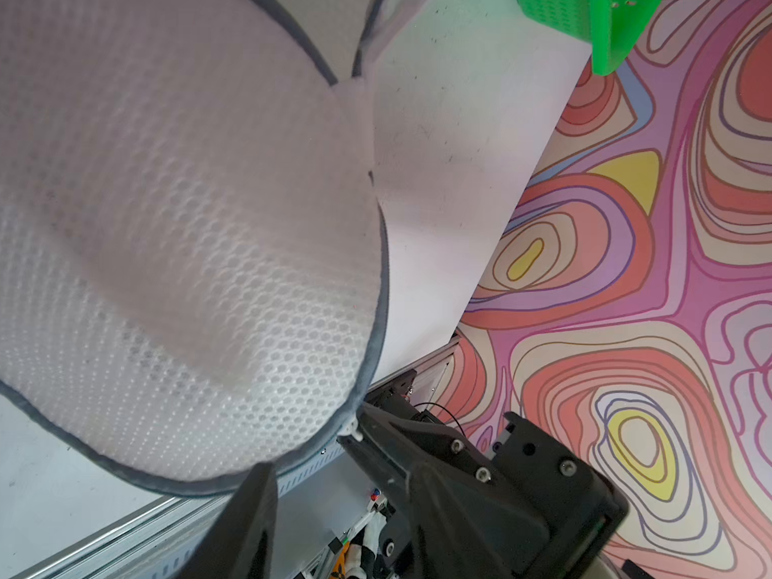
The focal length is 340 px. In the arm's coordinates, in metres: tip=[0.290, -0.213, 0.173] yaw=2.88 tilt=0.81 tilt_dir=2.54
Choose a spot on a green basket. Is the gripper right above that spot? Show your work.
Green basket: at (607, 21)
Spot straight below the gripper: (256, 387)
Error right in the picture ≈ 0.322 m
Error up in the picture ≈ 0.080 m
Picture right, in the arm's axes = (cos(yaw), sin(yaw)) = (cos(2.88), sin(2.88)) = (-0.966, 0.259)
Picture up, in the arm's axes = (-sin(yaw), cos(yaw)) = (-0.259, -0.966)
Move = error right * picture right + error up * picture up = 0.322 * (-0.966, 0.259) + 0.080 * (-0.259, -0.966) = (-0.332, 0.006) m
New position = tip + move = (0.290, -0.213) + (-0.332, 0.006) = (-0.042, -0.207) m
Distance to move = sqrt((-0.332)^2 + 0.006^2) = 0.332 m
Lined up (within 0.02 m)? 0.332 >= 0.02, so no
